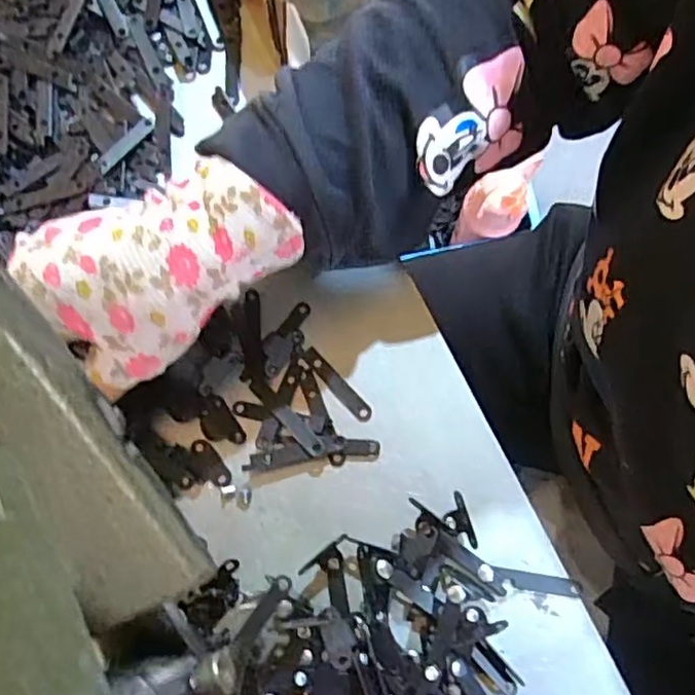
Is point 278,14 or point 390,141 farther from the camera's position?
point 278,14

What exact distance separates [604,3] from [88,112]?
292 millimetres

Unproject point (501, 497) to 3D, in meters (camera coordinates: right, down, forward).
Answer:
(0.079, 0.077, 0.323)

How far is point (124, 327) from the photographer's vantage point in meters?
0.289

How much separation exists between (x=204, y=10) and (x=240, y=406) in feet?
0.814

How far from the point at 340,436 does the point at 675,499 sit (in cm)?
17.9

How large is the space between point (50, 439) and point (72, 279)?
0.510 feet

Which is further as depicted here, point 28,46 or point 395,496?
point 28,46

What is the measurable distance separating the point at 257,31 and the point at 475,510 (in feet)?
1.046

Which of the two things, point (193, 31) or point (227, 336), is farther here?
point (193, 31)

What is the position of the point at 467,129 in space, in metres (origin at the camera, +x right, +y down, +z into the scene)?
(0.055, -0.098, 0.306)

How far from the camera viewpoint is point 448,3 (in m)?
0.302

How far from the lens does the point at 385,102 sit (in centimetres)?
30.0

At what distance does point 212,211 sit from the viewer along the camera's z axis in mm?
292

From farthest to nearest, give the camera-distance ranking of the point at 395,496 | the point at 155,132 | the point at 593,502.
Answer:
the point at 593,502, the point at 155,132, the point at 395,496

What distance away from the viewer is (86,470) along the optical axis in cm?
14.8

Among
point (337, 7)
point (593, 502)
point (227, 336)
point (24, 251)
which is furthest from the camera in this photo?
point (337, 7)

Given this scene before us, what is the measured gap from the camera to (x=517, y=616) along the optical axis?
0.306 metres

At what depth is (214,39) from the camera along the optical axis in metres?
0.424

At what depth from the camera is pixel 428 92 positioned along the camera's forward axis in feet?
0.984

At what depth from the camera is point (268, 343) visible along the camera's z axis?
0.356 metres

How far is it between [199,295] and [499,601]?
0.665 ft

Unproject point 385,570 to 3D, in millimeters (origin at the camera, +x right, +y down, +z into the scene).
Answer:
(18, 107, 305)
